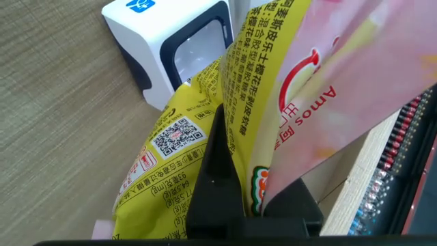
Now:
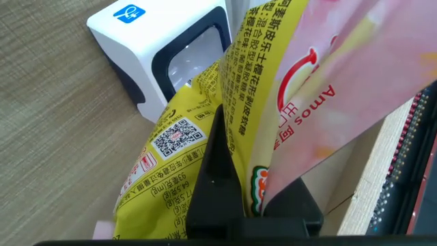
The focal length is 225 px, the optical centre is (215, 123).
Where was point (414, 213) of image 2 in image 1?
[412, 206]
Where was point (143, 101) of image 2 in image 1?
[150, 86]
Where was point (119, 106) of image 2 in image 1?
[129, 93]
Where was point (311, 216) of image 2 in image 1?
on the gripper
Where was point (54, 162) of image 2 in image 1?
[72, 142]
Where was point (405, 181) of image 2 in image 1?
[405, 174]
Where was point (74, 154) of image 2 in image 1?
[89, 135]
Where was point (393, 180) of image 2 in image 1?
[393, 173]
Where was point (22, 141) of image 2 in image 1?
[46, 121]
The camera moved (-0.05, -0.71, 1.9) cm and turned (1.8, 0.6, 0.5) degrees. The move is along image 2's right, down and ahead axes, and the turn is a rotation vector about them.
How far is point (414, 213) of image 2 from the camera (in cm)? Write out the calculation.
Match in image 1: (412, 206)
Lens distortion: small
Corrected for the turn = (412, 206) rotated by (-1.8, -0.6, -0.5) degrees = (411, 212)
Parallax in x = 411 - 414 = -3 px, too small to triangulate
Depth ≈ 186.8 cm
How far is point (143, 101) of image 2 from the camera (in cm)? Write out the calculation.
Match in image 1: (150, 86)
Lens distortion: small
Corrected for the turn = (150, 86) rotated by (-1.8, -0.6, -0.5) degrees = (147, 94)
Parallax in y = 94 - 101 = -7 px, too small to triangulate
Depth ≈ 19.4 cm
